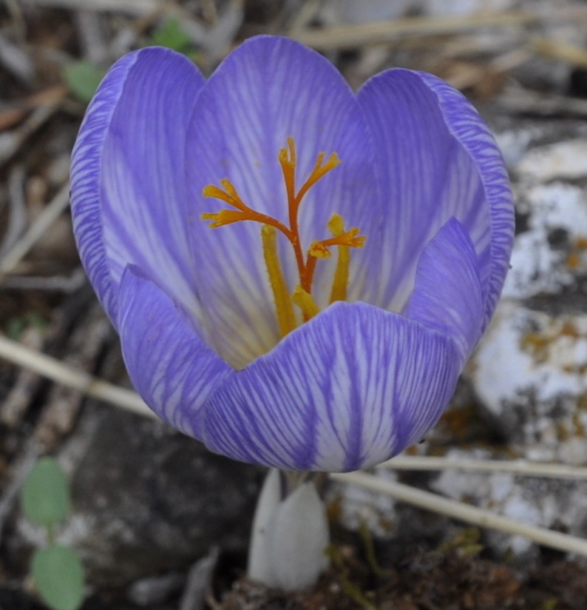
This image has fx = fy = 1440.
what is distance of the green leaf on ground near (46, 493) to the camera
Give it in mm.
approx. 168 mm

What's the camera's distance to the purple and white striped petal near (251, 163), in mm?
approx. 162 mm

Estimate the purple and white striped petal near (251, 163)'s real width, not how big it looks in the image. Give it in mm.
approx. 22 mm

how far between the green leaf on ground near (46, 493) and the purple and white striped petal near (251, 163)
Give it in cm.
approx. 4.5 cm

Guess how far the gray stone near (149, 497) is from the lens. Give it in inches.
approx. 7.0 in

